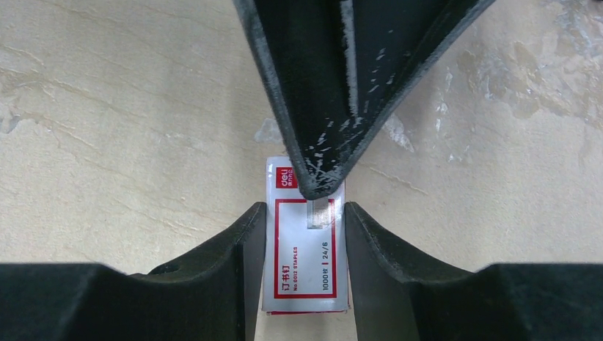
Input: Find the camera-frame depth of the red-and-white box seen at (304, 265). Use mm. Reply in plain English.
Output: The range from the camera to the red-and-white box seen at (304, 265) is 138 mm.
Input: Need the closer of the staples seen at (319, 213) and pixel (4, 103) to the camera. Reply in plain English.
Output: In the depth comparison of the staples seen at (319, 213) and pixel (4, 103), the closer one is the staples seen at (319, 213).
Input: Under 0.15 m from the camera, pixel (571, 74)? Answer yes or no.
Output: no
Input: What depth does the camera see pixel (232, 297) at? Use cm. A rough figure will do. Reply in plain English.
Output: Looking through the camera, pixel (232, 297) is about 8 cm away.
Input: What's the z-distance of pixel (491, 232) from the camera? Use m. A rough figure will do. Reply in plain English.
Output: The depth of pixel (491, 232) is 0.18 m.
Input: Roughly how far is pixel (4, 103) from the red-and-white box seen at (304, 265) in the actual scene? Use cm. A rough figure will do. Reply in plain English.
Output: The direct distance between pixel (4, 103) and the red-and-white box seen at (304, 265) works out to 19 cm.
